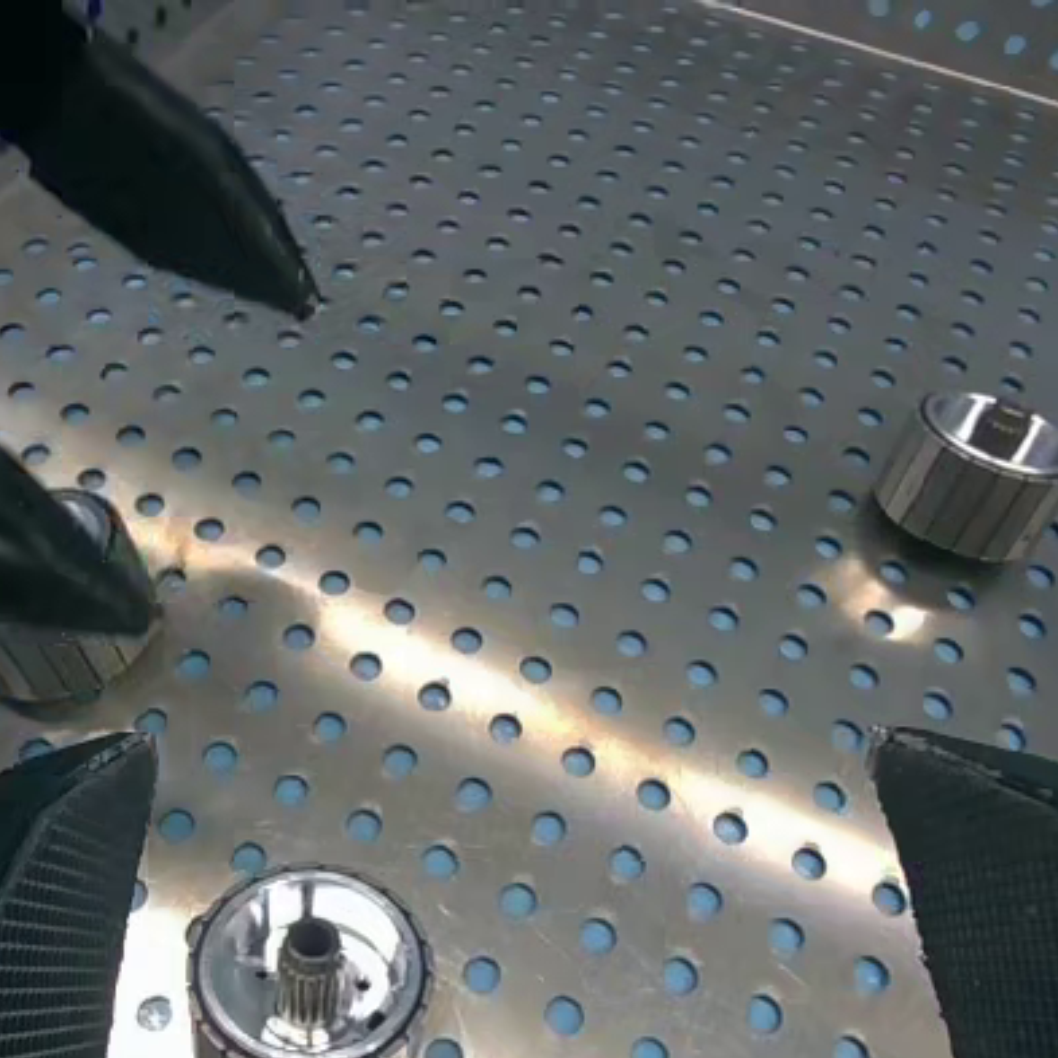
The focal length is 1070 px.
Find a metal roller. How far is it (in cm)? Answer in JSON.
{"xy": [978, 477], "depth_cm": 22.5}
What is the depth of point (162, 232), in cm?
19.8
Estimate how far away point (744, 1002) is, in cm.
18.4
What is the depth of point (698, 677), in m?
0.225
